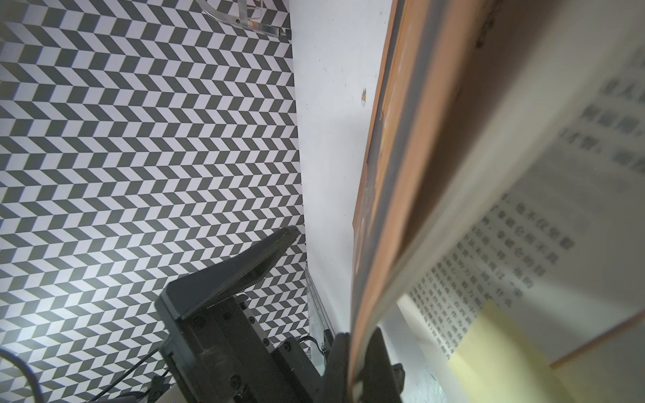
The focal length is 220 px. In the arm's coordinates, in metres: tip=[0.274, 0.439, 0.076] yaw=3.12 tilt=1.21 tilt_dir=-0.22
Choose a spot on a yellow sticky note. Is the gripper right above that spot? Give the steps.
Yellow sticky note: at (496, 342)
Where the gripper would land: (454, 299)
Error right in the image ≈ 0.024 m
Error up in the image ≈ -0.001 m
Image right, in the arm's axes = (cos(yaw), sin(yaw)) = (cos(3.12), sin(3.12)) = (-1.000, 0.022)
Image up, in the arm's axes = (-sin(yaw), cos(yaw)) = (-0.022, -1.000)
Move = error right * image right + error up * image up = 0.024 * (-1.000, 0.022) + (-0.001) * (-0.022, -1.000) = (-0.024, 0.002) m
New position = tip + move = (0.274, 0.439) + (-0.024, 0.002) = (0.250, 0.441) m
Length of the move = sqrt((-0.024)^2 + 0.002^2) = 0.024 m
Lined up (within 0.02 m)? 0.024 >= 0.02, so no
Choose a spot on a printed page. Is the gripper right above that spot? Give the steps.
Printed page: at (523, 244)
Where the gripper would land: (454, 299)
Error right in the image ≈ 0.024 m
Error up in the image ≈ 0.040 m
Image right, in the arm's axes = (cos(yaw), sin(yaw)) = (cos(3.12), sin(3.12)) = (-1.000, 0.022)
Image up, in the arm's axes = (-sin(yaw), cos(yaw)) = (-0.022, -1.000)
Move = error right * image right + error up * image up = 0.024 * (-1.000, 0.022) + 0.040 * (-0.022, -1.000) = (-0.025, -0.039) m
New position = tip + move = (0.274, 0.439) + (-0.025, -0.039) = (0.249, 0.400) m
Length of the move = sqrt((-0.025)^2 + (-0.039)^2) = 0.046 m
Lined up (within 0.02 m)? 0.046 >= 0.02, so no
